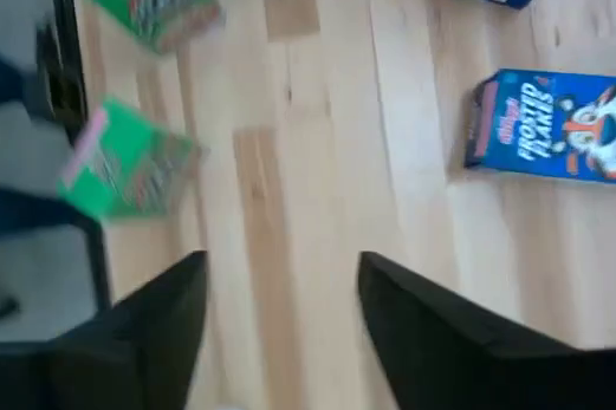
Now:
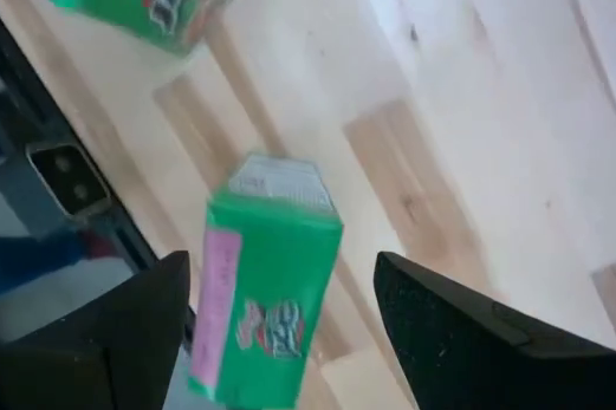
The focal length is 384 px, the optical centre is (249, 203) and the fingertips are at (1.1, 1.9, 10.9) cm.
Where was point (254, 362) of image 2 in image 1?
[97, 184]
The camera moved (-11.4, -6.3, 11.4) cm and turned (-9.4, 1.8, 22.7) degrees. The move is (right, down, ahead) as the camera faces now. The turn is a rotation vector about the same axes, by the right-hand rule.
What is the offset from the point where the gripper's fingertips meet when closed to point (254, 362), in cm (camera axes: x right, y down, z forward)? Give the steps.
In image 1: (97, 184)
Lens distortion: small
Corrected for the turn = (97, 184) rotated by (9.4, -1.8, -22.7) degrees = (74, 185)
Shift in x = 74 - 254 = -180 px
Pixels from centre = 74 - 249 = -175 px
Depth = (focal length · move right - pixels from centre · move ahead) / shift = (384 · (-11.4) - (-175) · 11.4) / (-180) = (-4377.6 - (-1995)) / (-180) = -2382.6 / (-180) = 13.2 cm
Right of the camera = (x - centre x) · depth / focal length = (254 - 249) · 13.2 / 384 = 0.2 cm
Down from the camera = (y - centre y) · depth / focal length = (362 - 203) · 13.2 / 384 = 5.5 cm
From the fingertips = (right, down, depth) - fingertips = (0.2, 5.5, 13.2) - (1.1, 1.9, 10.9) = (-0.9, 3.6, 2.3) cm
Between the fingers? no
